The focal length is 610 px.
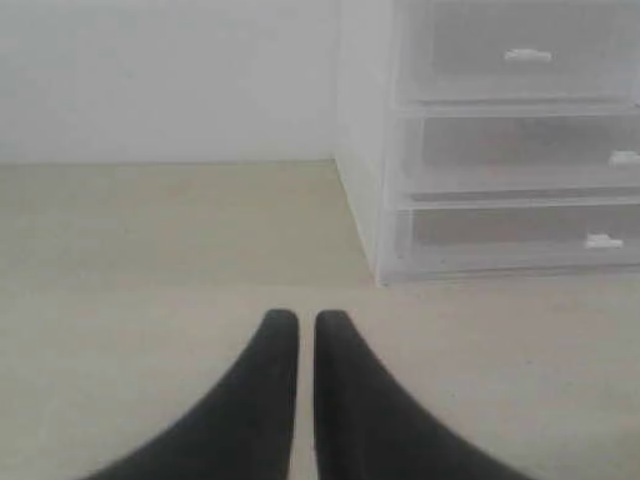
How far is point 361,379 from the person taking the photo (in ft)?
0.294

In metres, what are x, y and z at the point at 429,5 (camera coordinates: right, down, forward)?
(0.069, -0.149, 0.386)

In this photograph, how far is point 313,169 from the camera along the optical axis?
2.204ft

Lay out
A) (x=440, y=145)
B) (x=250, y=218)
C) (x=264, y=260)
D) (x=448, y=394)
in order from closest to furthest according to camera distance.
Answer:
1. (x=448, y=394)
2. (x=440, y=145)
3. (x=264, y=260)
4. (x=250, y=218)

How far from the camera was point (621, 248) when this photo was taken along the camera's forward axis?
0.506 metres

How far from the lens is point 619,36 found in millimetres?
412

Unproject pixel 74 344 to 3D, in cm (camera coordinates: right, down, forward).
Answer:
(-16.5, 7.0, 41.8)

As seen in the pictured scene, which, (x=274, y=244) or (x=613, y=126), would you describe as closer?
(x=613, y=126)

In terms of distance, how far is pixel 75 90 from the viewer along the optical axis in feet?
2.016

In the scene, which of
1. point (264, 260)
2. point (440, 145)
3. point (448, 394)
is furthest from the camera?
point (264, 260)

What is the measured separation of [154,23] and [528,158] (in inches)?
14.65

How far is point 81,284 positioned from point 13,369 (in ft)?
0.309

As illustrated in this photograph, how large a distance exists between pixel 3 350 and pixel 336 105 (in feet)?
1.295

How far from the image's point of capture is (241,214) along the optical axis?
58.0 cm

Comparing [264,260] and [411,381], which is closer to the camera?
[411,381]

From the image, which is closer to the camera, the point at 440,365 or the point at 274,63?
the point at 440,365

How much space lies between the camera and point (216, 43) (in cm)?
60.6

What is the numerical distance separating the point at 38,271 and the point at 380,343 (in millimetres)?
277

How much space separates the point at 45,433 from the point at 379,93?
305 millimetres

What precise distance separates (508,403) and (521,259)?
15.2 centimetres

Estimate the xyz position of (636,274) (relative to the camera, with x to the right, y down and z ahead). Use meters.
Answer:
(0.257, 0.027, 0.508)

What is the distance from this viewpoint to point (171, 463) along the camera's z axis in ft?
0.213

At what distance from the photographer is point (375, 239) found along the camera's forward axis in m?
0.485
